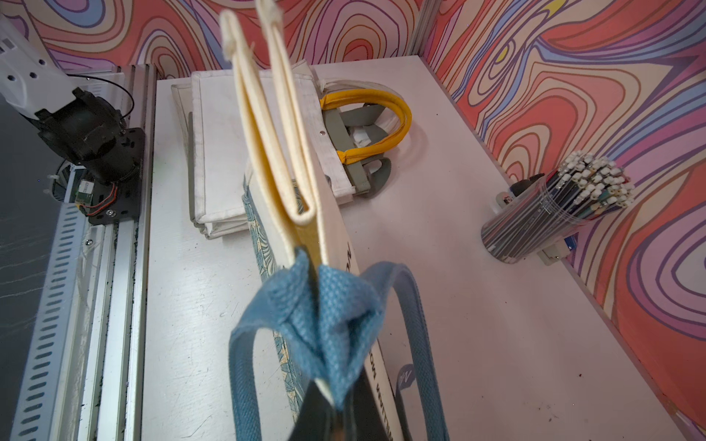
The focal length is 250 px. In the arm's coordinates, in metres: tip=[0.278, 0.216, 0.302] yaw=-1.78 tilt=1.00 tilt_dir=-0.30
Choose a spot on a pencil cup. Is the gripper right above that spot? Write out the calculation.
Pencil cup: at (533, 222)
Going straight down, the gripper lands at: (311, 370)
Gap right in the image ≈ 0.313 m
Gap up in the image ≈ 0.183 m
Image right, in the arm's axes = (cos(yaw), sin(yaw)) = (cos(-1.78), sin(-1.78)) = (-0.208, -0.978)
Image up, in the arm's axes = (-sin(yaw), cos(yaw)) = (0.978, -0.208)
Move = gap right · image right + gap up · image up = 0.313 · (-0.208, -0.978) + 0.183 · (0.978, -0.208) = (0.114, -0.344) m
Goal = tip + move = (0.278, 0.216) + (0.114, -0.344) = (0.392, -0.128) m
Length of the move = √(0.114² + (-0.344)²) = 0.362 m
Lined up (within 0.02 m)? 0.362 ≥ 0.02, so no
